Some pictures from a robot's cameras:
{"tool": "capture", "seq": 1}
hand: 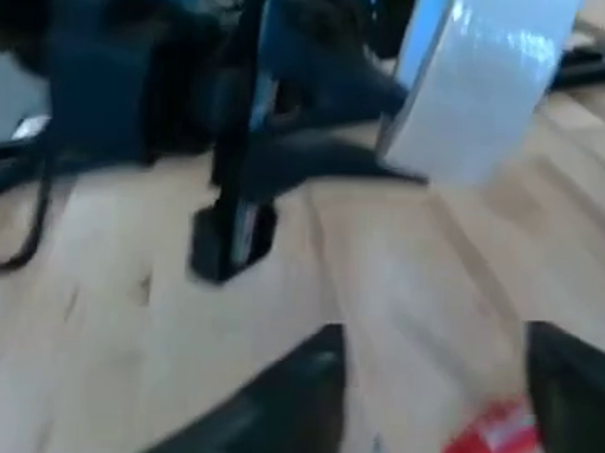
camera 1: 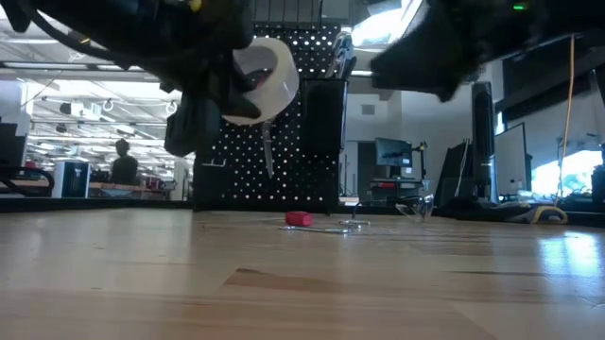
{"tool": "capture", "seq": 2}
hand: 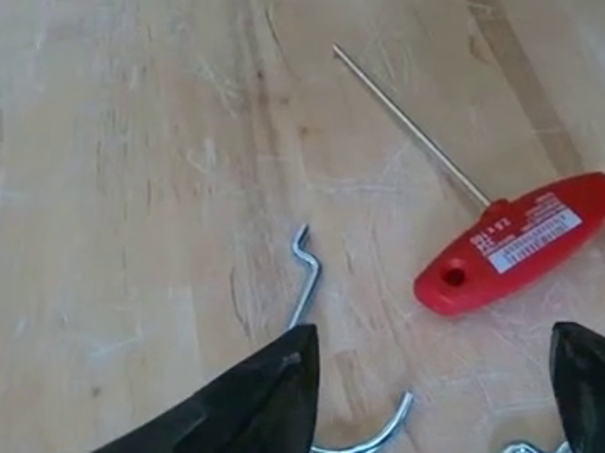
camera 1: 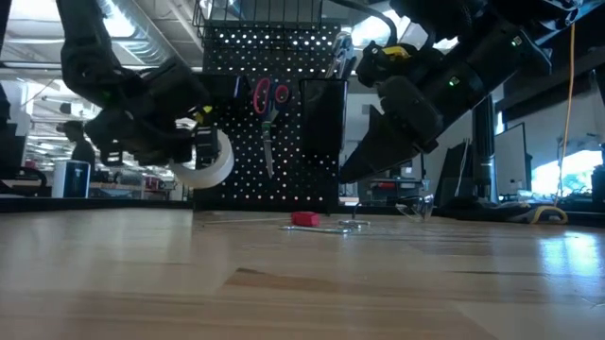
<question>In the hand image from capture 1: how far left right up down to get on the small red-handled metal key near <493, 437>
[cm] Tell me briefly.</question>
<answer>You'd go 4.0 centimeters to the right and 11.5 centimeters down.</answer>
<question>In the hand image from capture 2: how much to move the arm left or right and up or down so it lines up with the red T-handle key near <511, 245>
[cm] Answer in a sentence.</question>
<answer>Move 2.7 centimeters to the right and 0.2 centimeters up to align with the red T-handle key near <511, 245>.</answer>
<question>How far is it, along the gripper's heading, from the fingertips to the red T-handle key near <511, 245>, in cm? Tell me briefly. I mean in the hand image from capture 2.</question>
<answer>It's 6.0 centimeters.</answer>
